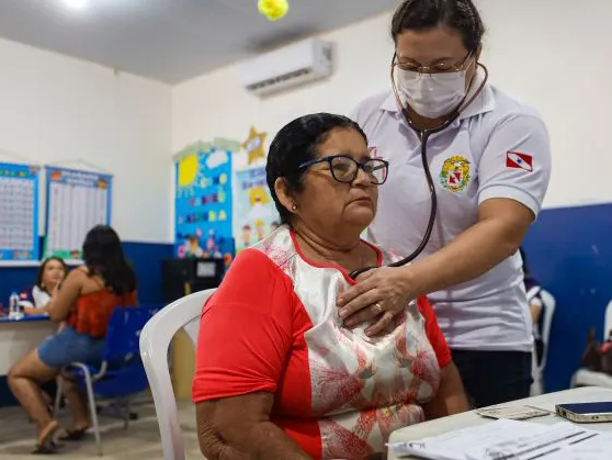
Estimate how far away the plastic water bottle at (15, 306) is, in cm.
429.3
